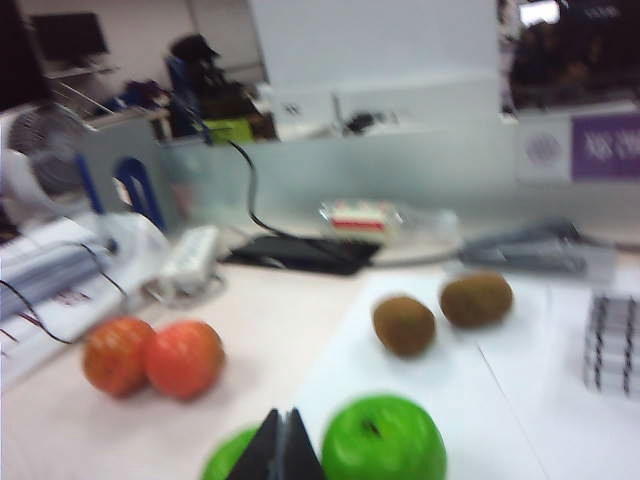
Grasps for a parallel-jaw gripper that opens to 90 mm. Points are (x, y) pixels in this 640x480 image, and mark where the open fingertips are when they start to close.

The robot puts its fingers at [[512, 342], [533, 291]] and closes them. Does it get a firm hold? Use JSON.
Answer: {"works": false, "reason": "misses"}

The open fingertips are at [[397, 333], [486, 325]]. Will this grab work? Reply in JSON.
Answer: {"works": false, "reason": "slips"}

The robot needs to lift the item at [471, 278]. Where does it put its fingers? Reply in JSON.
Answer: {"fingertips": [[433, 313], [519, 303]]}

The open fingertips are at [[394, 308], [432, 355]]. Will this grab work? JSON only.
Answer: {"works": true}

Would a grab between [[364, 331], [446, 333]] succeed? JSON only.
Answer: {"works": true}

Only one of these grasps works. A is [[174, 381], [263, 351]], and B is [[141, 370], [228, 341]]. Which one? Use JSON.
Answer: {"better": "B", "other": "slips"}

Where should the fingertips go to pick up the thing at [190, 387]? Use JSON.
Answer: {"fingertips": [[141, 372], [227, 345]]}

